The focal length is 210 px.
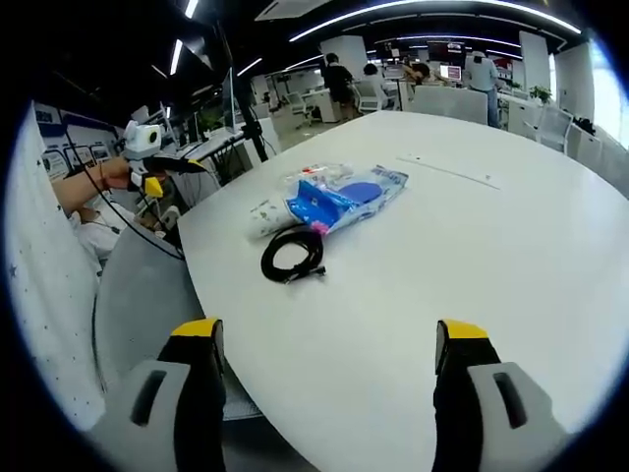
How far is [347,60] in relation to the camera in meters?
4.08

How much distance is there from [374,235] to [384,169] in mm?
191

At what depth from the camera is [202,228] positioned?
486 mm

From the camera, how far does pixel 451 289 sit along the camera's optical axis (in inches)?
8.79

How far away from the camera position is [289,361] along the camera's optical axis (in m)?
0.20

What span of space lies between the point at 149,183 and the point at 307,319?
38.1cm

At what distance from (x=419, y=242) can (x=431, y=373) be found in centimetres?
19.4

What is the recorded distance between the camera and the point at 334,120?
3.80 meters

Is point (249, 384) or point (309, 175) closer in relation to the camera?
point (249, 384)

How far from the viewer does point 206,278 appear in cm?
33.9

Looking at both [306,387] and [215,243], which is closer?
[306,387]

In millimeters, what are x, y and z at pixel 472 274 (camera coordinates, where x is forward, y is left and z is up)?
(227, -200, -62)

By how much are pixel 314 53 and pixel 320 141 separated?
224.59 inches

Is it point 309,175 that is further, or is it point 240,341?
point 309,175

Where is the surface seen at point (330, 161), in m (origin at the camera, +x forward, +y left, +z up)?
(0.592, -0.015, 0.201)

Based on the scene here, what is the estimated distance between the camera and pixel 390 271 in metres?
0.27

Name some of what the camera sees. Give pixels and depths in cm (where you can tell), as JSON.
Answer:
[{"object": "cable", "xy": [293, 256]}, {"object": "grey chair", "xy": [138, 295]}, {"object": "cup", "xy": [265, 216], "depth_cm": 35.6}, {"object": "package", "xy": [346, 195]}]

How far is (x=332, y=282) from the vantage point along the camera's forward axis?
0.921 feet
